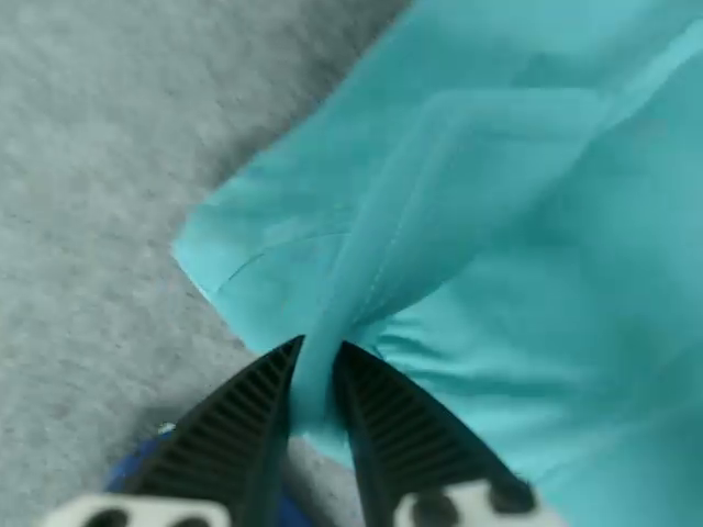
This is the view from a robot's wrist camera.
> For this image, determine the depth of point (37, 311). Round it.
The estimated depth of point (37, 311) from the camera is 26 cm.
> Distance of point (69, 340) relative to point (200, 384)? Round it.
The actual distance between point (200, 384) and point (69, 340) is close to 8 cm.
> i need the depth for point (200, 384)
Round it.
As far as I can tell, point (200, 384) is 25 cm from the camera.
